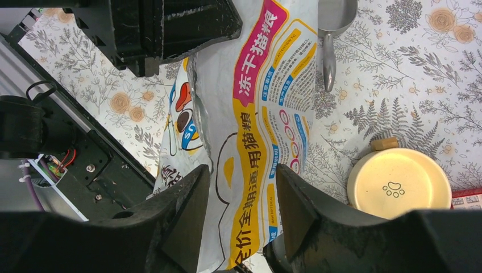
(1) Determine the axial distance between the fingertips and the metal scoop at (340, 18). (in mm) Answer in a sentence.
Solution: Along the tool axis, the metal scoop at (340, 18) sits beyond the tool tip by 344 mm.
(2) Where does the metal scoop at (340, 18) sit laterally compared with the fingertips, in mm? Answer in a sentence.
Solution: The side offset from the fingertips to the metal scoop at (340, 18) works out to 167 mm to the right.
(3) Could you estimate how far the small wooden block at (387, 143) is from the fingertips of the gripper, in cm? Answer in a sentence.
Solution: The distance separating the small wooden block at (387, 143) from the fingertips is 29.1 cm.
